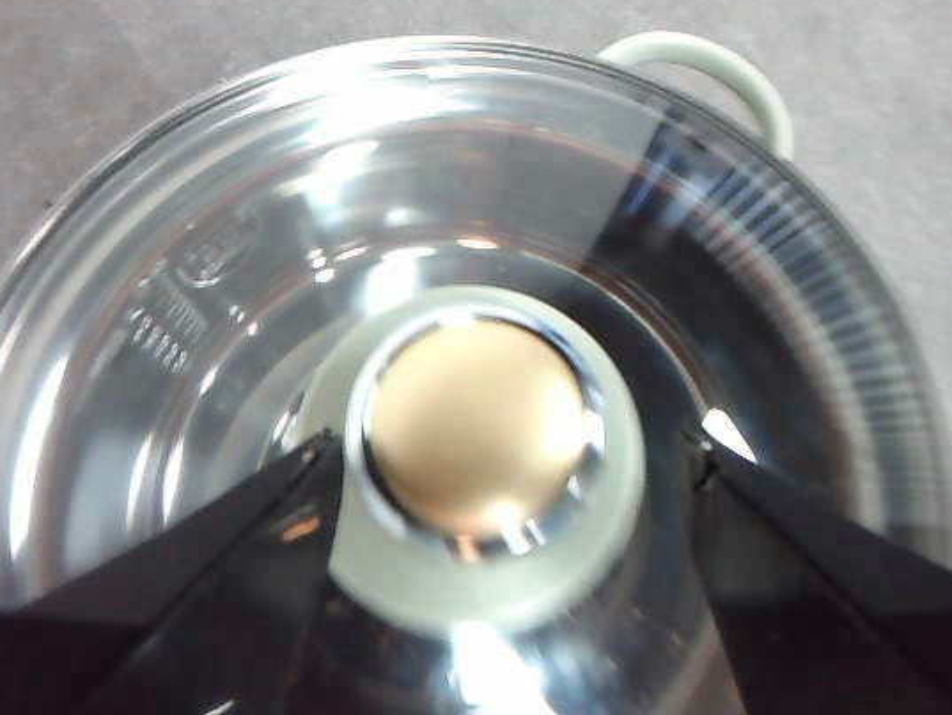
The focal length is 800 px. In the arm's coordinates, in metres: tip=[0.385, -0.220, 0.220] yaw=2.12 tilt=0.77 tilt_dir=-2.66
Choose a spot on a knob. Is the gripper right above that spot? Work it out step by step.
Knob: pixel (470, 605)
Where the gripper would land: (506, 463)
Gap right in the picture ≈ -0.006 m
Gap up in the picture ≈ -0.022 m
Picture right, in the arm's axes = (cos(yaw), sin(yaw)) = (cos(2.12), sin(2.12)) = (-0.522, 0.853)
Picture up, in the arm's axes = (-sin(yaw), cos(yaw)) = (-0.853, -0.522)
Move = gap right × picture right + gap up × picture up = -0.006 × (-0.522, 0.853) + (-0.022) × (-0.853, -0.522) = (0.022, 0.006) m
Target = tip + move = (0.385, -0.220) + (0.022, 0.006) = (0.407, -0.214) m
Distance to move = √(0.022² + 0.006²) = 0.023 m
Lined up (within 0.02 m)? 0.023 ≥ 0.02, so no
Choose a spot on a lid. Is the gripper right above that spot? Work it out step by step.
Lid: pixel (250, 272)
Where the gripper would land: (506, 463)
Gap right in the picture ≈ -0.070 m
Gap up in the picture ≈ 0.071 m
Picture right, in the arm's axes = (cos(yaw), sin(yaw)) = (cos(2.12), sin(2.12)) = (-0.522, 0.853)
Picture up, in the arm's axes = (-sin(yaw), cos(yaw)) = (-0.853, -0.522)
Move = gap right × picture right + gap up × picture up = -0.070 × (-0.522, 0.853) + 0.071 × (-0.853, -0.522) = (-0.024, -0.097) m
Target = tip + move = (0.385, -0.220) + (-0.024, -0.097) = (0.361, -0.317) m
Distance to move = √((-0.024)² + (-0.097)²) = 0.100 m
Lined up (within 0.02 m)? 0.100 ≥ 0.02, so no
